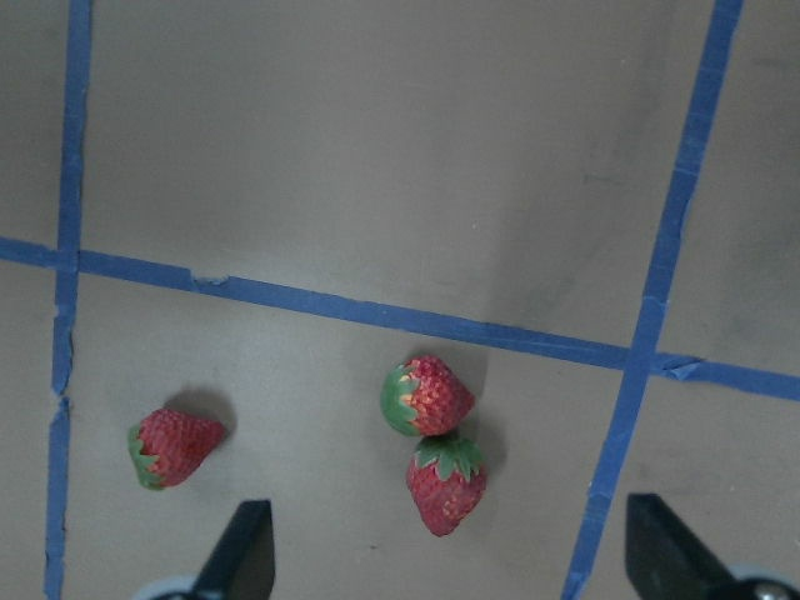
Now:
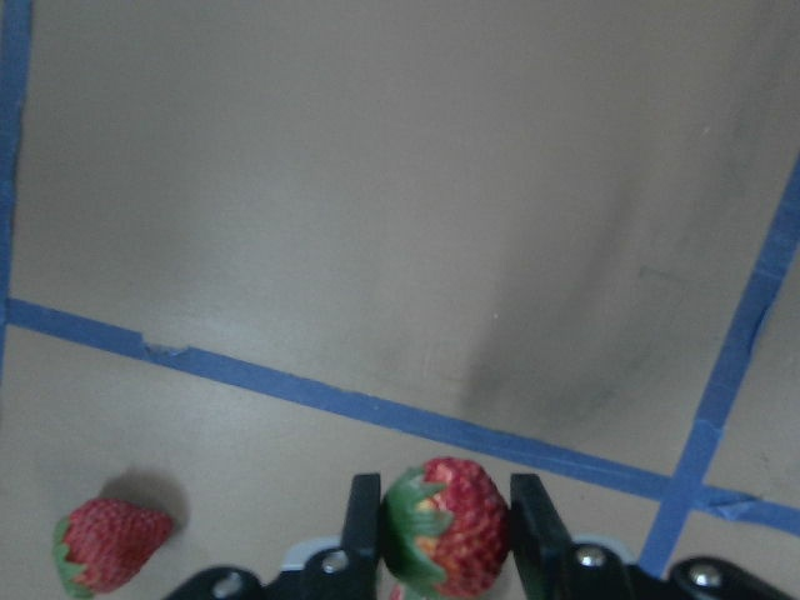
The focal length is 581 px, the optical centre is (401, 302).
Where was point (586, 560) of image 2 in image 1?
on the gripper
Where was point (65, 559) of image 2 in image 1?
[141, 453]
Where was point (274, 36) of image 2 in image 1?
[282, 18]
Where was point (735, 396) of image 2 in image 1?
[673, 275]
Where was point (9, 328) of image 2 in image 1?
[80, 275]
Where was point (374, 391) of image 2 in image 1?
[381, 299]
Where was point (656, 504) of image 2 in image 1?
[620, 372]
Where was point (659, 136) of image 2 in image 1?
[587, 69]
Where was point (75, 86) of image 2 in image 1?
[128, 72]
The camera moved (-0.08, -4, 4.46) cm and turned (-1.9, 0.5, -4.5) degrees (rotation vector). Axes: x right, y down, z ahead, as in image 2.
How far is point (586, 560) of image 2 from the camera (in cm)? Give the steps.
Same point in image 1: it moves with the camera, so can't triangulate
Depth by eye ≈ 11.1 cm
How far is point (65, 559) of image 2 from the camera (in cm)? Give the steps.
Same point in image 1: (141, 453)
Lens distortion: small
Without the rotation = (141, 453) rotated by (1.9, -0.5, 4.5) degrees = (127, 412)
Shift in y = 412 − 559 = -147 px
Pixels from centre = 412 − 302 = 110 px
Depth = (focal length × move down − pixels from centre × move ahead) / shift = (581 × (-4) − 110 × 4.46) / (-147) = (-2324 − 490.6) / (-147) = -2814.6 / (-147) = 19.1 cm
